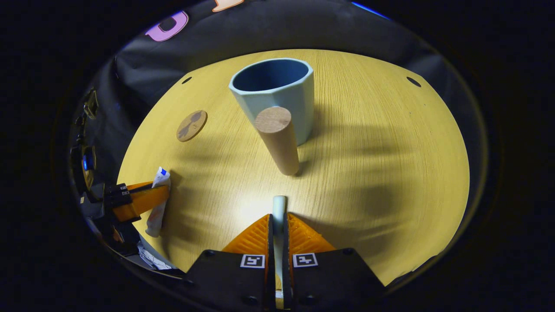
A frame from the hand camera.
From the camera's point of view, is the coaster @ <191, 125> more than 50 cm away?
No.
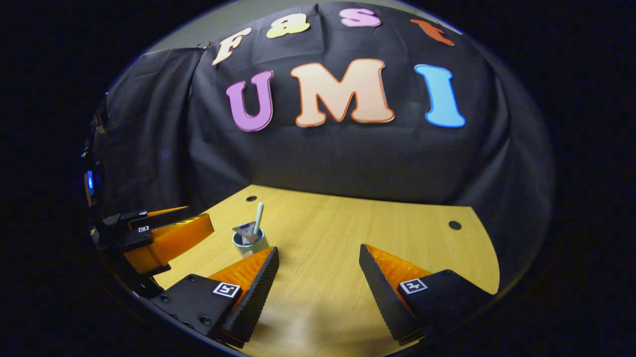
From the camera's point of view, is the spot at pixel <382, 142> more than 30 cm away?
Yes.
